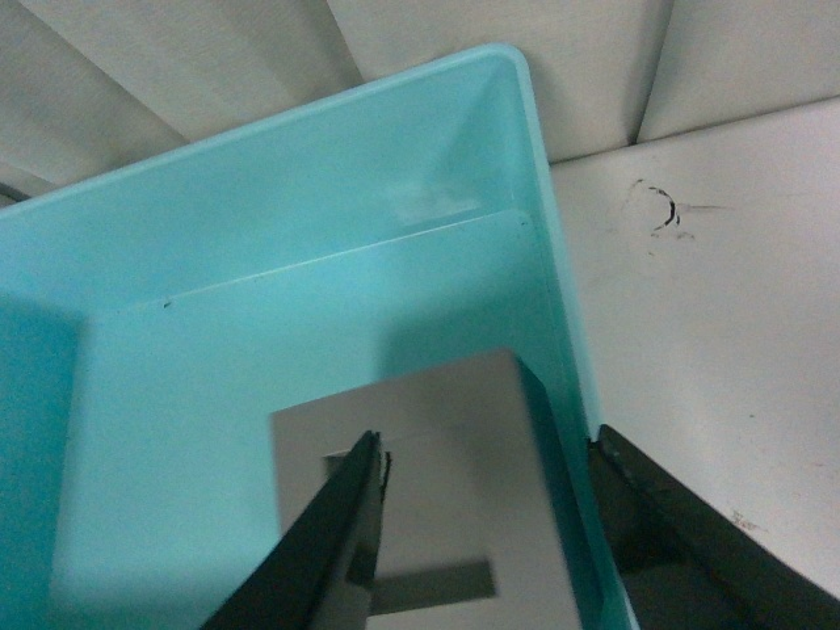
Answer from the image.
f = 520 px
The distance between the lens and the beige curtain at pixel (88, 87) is 19.9 cm.
